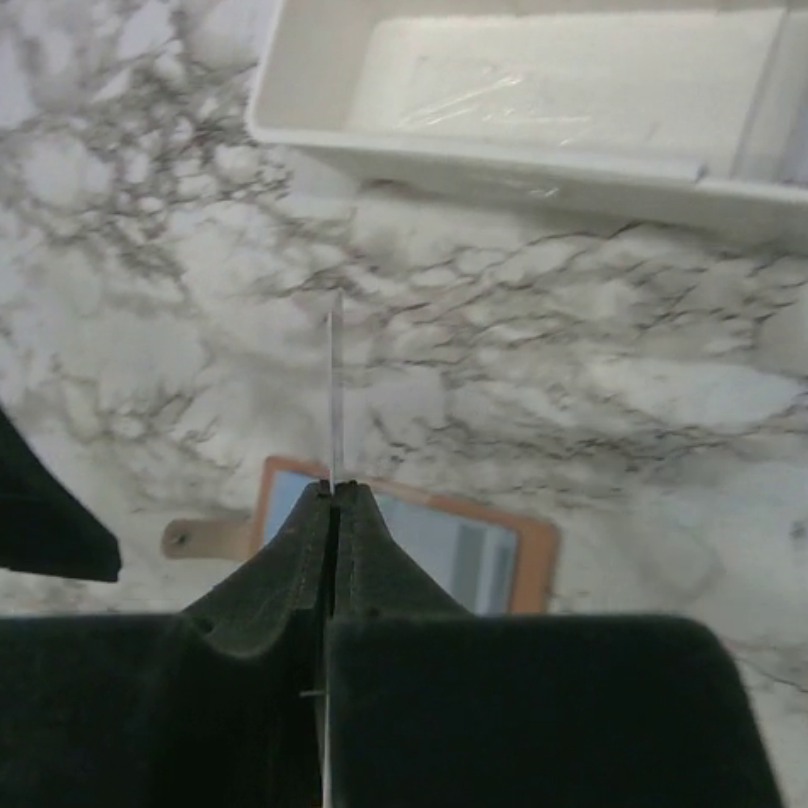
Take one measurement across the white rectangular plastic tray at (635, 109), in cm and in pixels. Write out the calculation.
Physical span ~ 22.4 cm
Opposite edges: (249, 123), (793, 123)
Apparent span = 793 - 249 = 544 px
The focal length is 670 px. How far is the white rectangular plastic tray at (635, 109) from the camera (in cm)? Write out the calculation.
Depth = focal length * physical span / apparent span = 670 * 22.4 / 544 = 27.6 cm
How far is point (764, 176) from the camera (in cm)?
25.0
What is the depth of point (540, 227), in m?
0.296
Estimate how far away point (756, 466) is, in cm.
24.5
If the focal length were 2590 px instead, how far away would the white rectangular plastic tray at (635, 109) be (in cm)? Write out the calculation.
Depth = focal length * physical span / apparent span = 2590 * 22.4 / 544 = 106.6 cm
